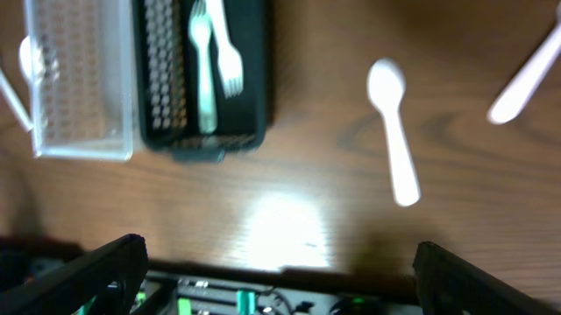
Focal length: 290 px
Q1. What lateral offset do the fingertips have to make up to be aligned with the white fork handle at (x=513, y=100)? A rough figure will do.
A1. From here, 23 centimetres right.

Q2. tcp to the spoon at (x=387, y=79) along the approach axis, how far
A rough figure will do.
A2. About 24 centimetres.

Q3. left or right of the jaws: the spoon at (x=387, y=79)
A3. From what I can see, right.

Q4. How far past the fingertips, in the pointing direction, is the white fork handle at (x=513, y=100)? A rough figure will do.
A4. Around 21 centimetres forward.

